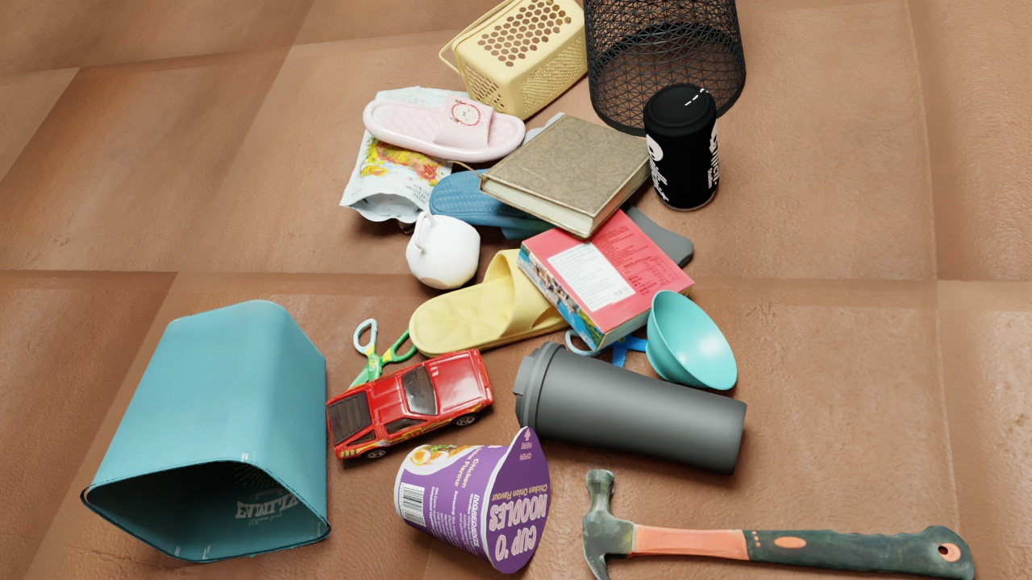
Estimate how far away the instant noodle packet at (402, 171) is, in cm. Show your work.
Opposite edges: (426, 87), (380, 222)
True span across the view ≈ 20.0 cm
Span in pixels = √((426 - 380)² + (222 - 87)²) = 143 px
Focal length ≈ 740 px
Distance from the camera = focal length × true span / span in pixels = 740 × 20.0 / 143 = 103.5 cm
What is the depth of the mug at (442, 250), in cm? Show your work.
Opposite edges: (442, 215), (442, 290)
True span across the view ≈ 9.2 cm
Span in pixels = 290 - 215 = 75 px
Distance from the camera = focal length × true span / span in pixels = 740 × 9.2 / 75 = 90.8 cm
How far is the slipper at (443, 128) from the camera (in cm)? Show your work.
Opposite edges: (366, 105), (519, 146)
True span across the view ≈ 21.5 cm
Span in pixels = √((519 - 366)² + (146 - 105)²) = 158 px
Distance from the camera = focal length × true span / span in pixels = 740 × 21.5 / 158 = 100.7 cm
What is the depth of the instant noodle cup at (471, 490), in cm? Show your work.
Opposite edges: (393, 497), (550, 497)
True span across the view ≈ 15.6 cm
Span in pixels = 550 - 393 = 157 px
Distance from the camera = focal length × true span / span in pixels = 740 × 15.6 / 157 = 73.5 cm
